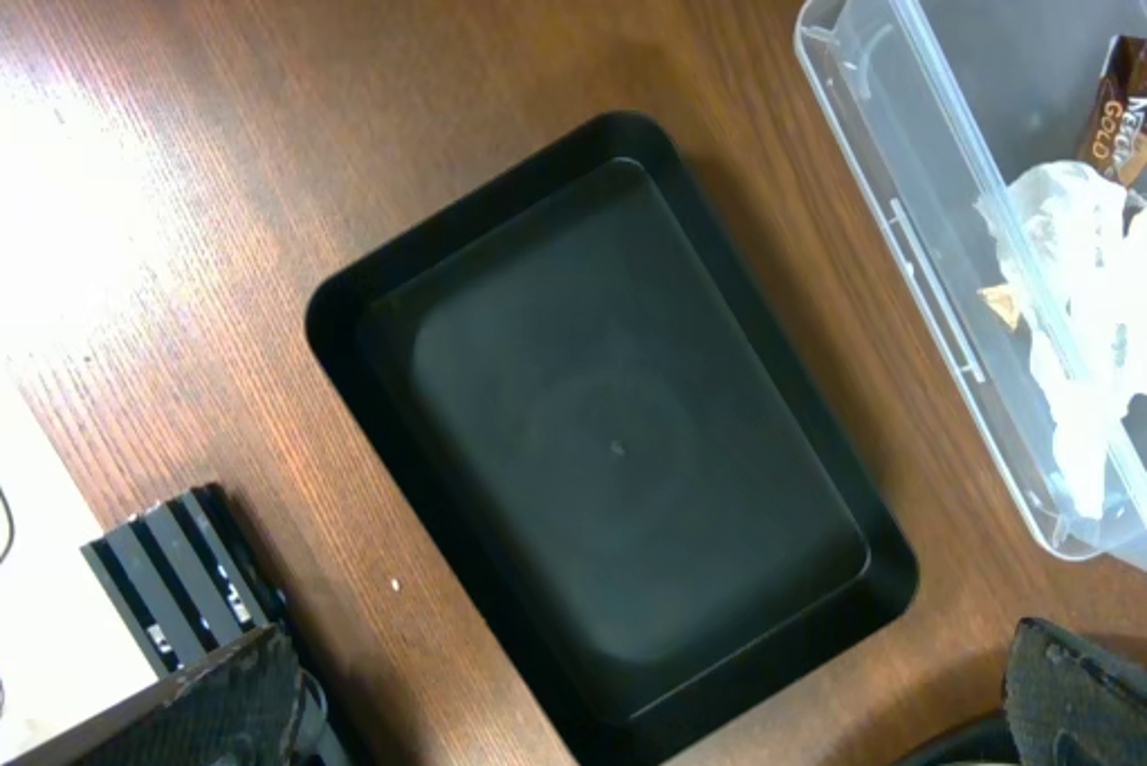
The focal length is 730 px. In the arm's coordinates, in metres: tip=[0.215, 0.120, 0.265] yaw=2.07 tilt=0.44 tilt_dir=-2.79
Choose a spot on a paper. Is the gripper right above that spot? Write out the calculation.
Paper: at (1123, 277)
Spot straight below the gripper: (623, 460)
Offset right in the image ~ 0.232 m
Offset up in the image ~ 0.090 m
Image right, in the arm's axes = (cos(yaw), sin(yaw)) = (cos(2.07), sin(2.07)) = (-0.479, 0.878)
Image up, in the arm's axes = (-sin(yaw), cos(yaw)) = (-0.878, -0.479)
Move = offset right * image right + offset up * image up = 0.232 * (-0.479, 0.878) + 0.090 * (-0.878, -0.479) = (-0.190, 0.161) m
Target = tip + move = (0.215, 0.120) + (-0.190, 0.161) = (0.025, 0.281) m
Length of the move = sqrt((-0.190)**2 + 0.161**2) = 0.249 m
Lined up (within 0.02 m)? 0.249 >= 0.02, so no
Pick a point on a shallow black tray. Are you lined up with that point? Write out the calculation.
Shallow black tray: at (551, 344)
Spot straight below the gripper: (623, 460)
Offset right in the image ~ -0.037 m
Offset up in the image ~ 0.058 m
Image right, in the arm's axes = (cos(yaw), sin(yaw)) = (cos(2.07), sin(2.07)) = (-0.479, 0.878)
Image up, in the arm's axes = (-sin(yaw), cos(yaw)) = (-0.878, -0.479)
Move = offset right * image right + offset up * image up = -0.037 * (-0.479, 0.878) + 0.058 * (-0.878, -0.479) = (-0.033, -0.060) m
Target = tip + move = (0.215, 0.120) + (-0.033, -0.060) = (0.182, 0.060) m
Length of the move = sqrt((-0.033)**2 + (-0.060)**2) = 0.068 m
Lined up (within 0.02 m)? 0.068 >= 0.02, so no
